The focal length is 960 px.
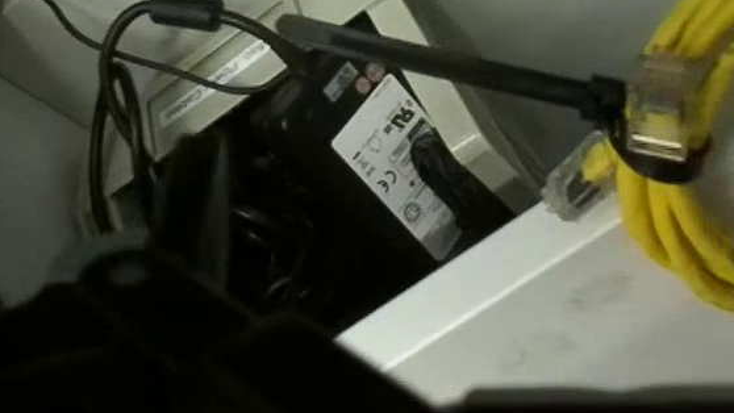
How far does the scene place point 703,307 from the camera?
0.900 ft

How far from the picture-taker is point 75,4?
0.556 m

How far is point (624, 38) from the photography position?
2.101 feet

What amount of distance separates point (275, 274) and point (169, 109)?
0.390 ft

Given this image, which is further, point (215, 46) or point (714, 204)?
point (215, 46)

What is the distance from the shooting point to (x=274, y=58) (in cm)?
54.4

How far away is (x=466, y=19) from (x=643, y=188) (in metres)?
0.394

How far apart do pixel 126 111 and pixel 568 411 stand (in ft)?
1.638

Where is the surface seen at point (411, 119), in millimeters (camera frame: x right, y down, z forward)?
(24, -48, 520)

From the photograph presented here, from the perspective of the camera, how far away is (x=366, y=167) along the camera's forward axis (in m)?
0.521

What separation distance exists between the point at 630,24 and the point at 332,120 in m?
0.233

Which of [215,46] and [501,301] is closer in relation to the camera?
[501,301]

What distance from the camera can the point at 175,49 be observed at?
572 millimetres

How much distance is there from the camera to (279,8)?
0.561m

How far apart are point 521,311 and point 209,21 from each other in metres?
0.320

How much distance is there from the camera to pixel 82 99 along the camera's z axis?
604 mm

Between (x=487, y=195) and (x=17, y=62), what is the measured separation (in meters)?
0.293

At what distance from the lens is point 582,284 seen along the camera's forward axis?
0.254m

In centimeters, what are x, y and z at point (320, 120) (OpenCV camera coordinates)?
(-2.6, -4.7, 52.3)

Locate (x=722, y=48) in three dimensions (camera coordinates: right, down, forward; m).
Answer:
(0.080, -0.036, 0.218)
